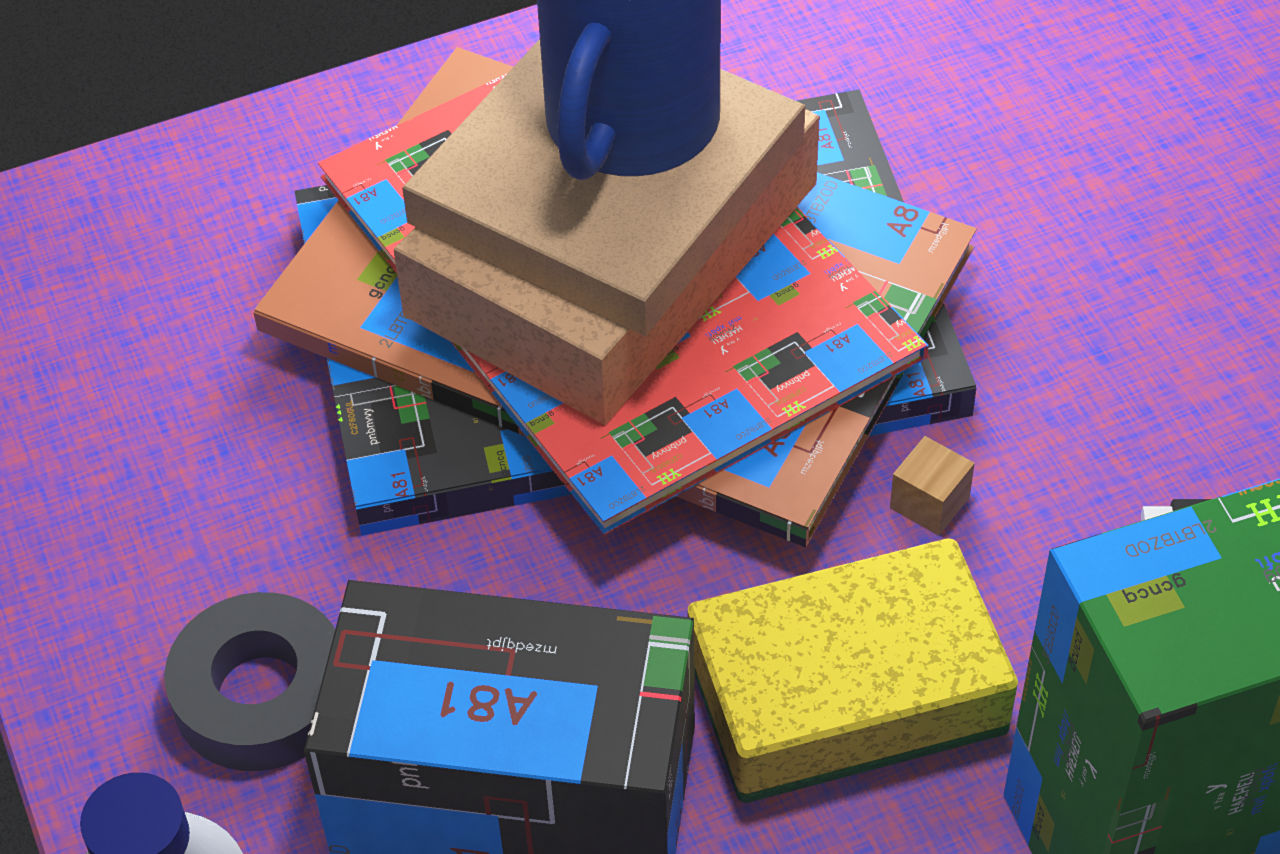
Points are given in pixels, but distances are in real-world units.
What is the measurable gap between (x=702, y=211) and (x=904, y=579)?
0.515ft

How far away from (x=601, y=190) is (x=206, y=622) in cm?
22.0

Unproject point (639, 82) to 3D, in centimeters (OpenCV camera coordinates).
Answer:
(0.0, -12.6, 92.0)

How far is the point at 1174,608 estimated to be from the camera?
2.531 ft

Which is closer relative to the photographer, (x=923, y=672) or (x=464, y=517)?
(x=923, y=672)

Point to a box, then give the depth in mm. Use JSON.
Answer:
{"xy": [501, 726], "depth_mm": 847}

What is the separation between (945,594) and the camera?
923 millimetres

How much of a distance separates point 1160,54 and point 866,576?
0.343m

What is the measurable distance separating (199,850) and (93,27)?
6.023 ft

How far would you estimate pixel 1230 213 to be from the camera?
3.544 ft

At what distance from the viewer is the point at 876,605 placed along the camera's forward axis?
0.921 meters

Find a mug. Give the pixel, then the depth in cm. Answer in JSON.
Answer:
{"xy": [630, 82], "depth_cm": 92.0}

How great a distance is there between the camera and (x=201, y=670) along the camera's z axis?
36.59 inches

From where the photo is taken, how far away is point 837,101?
1.099 metres

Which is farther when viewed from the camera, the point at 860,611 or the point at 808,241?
the point at 808,241

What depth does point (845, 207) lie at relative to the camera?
104.5 cm

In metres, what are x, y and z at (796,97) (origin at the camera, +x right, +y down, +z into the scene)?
(0.070, -0.147, 1.128)

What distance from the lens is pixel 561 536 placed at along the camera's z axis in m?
0.986

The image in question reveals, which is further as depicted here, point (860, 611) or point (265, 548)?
point (265, 548)
